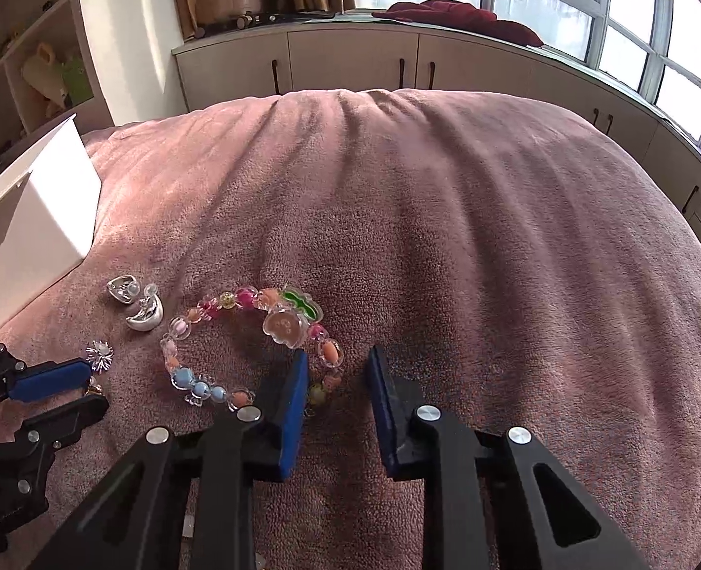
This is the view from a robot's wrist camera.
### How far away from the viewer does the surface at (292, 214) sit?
~0.173 m

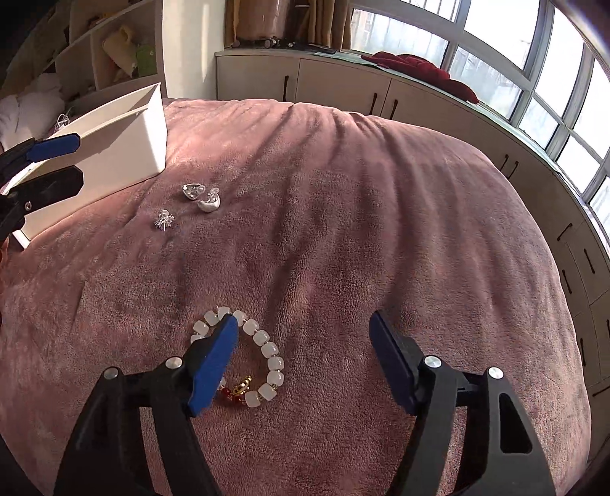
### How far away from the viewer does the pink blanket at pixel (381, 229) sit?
~0.203 m

